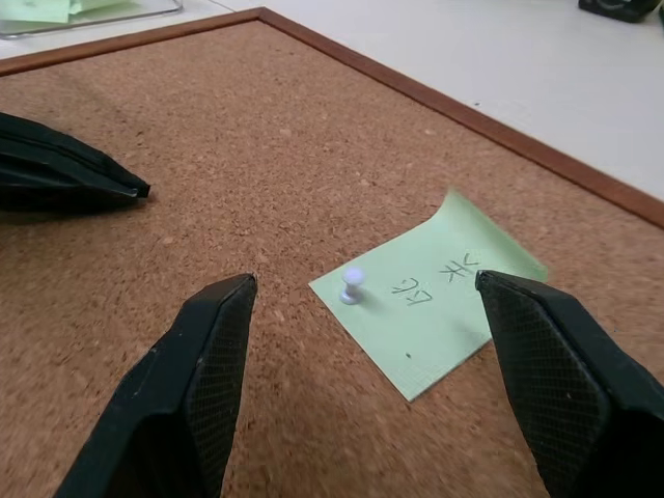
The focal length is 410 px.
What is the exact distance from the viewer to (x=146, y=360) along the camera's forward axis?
6.4cm

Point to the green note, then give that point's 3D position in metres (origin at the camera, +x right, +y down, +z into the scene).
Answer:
(431, 301), at (0.036, 0.017, 0.136)

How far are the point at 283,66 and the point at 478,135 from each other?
0.131 metres

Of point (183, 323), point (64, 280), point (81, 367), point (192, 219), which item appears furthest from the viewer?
point (192, 219)

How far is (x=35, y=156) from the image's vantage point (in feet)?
0.465

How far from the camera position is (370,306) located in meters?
0.134

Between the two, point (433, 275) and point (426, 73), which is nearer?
point (433, 275)

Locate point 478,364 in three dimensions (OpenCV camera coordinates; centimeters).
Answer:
(4.6, 3.5, 12.1)

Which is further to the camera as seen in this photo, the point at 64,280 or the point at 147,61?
the point at 147,61

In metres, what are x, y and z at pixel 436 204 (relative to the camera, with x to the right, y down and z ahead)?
(0.047, -0.019, 0.173)

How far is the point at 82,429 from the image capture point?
103 mm

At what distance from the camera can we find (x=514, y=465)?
0.334 feet

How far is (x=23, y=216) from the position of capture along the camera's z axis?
0.506 ft

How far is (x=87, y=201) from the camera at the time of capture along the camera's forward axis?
0.508 feet

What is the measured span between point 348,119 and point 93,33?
0.230 metres

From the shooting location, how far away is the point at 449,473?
10.0cm

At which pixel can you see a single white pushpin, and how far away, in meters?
(352,283), 0.127 meters

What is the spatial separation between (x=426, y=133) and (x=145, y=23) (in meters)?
0.258
